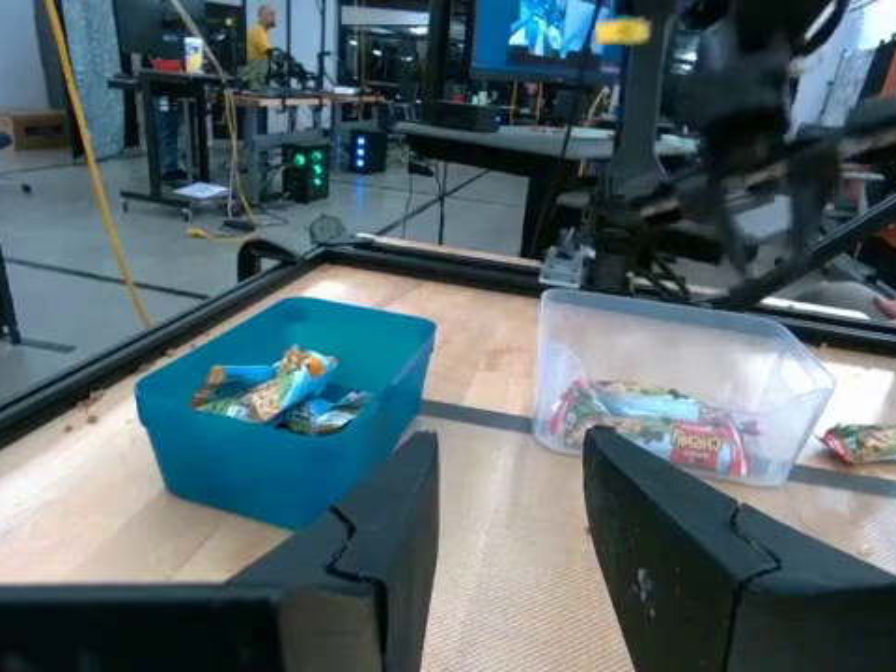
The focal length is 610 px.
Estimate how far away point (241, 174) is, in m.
4.11
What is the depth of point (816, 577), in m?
0.06
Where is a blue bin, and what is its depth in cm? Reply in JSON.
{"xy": [252, 469], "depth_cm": 31.5}
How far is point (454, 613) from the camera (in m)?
0.29
